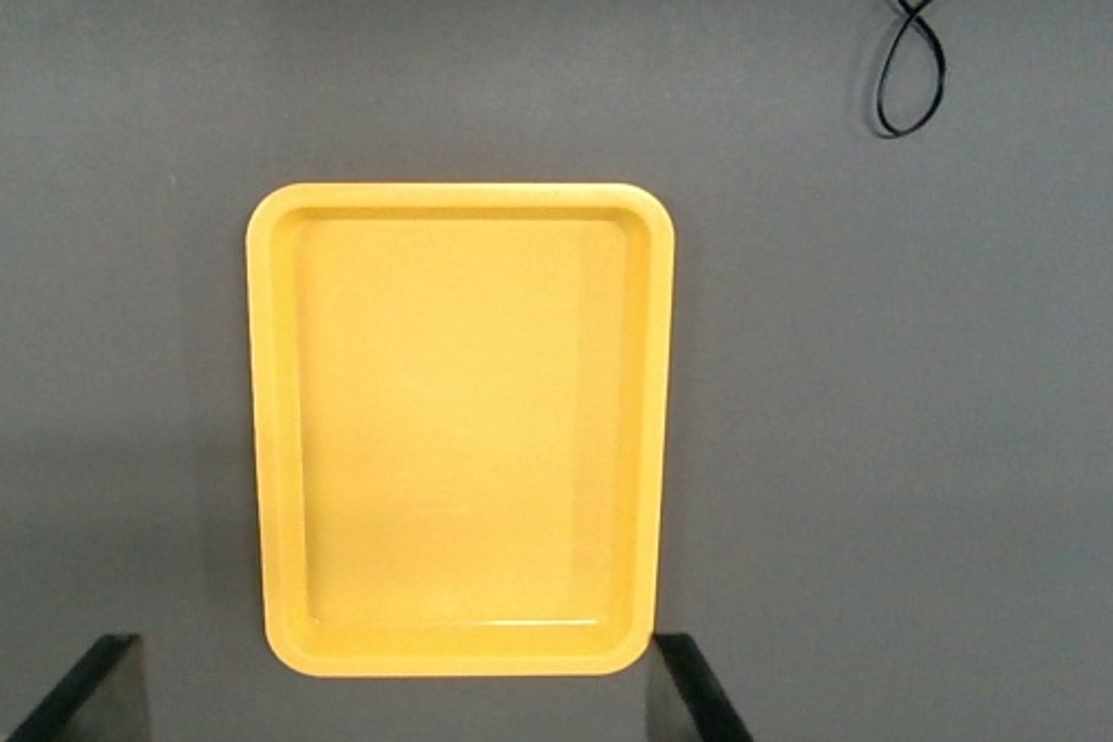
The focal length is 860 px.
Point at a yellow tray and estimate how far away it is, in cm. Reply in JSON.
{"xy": [462, 338], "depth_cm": 56.6}
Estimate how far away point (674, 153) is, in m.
0.544
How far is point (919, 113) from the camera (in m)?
0.539
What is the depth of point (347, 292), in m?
0.560
